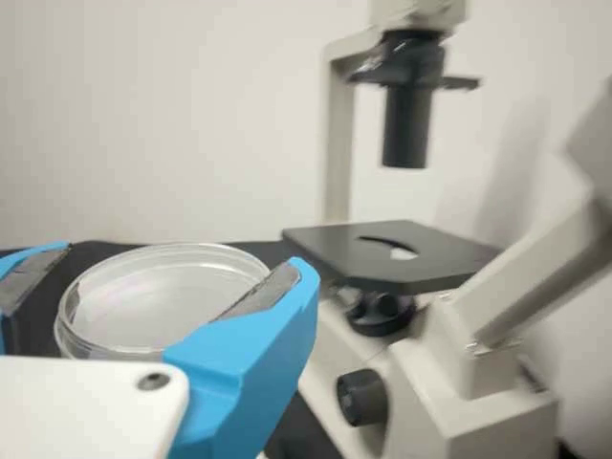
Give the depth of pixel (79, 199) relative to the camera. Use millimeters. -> 1010 millimeters
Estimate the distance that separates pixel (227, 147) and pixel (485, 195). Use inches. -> 25.9 inches
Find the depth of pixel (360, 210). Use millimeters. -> 963 millimeters
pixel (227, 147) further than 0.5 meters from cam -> yes
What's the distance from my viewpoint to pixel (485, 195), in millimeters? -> 574 millimeters
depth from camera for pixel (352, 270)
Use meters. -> 0.346 meters
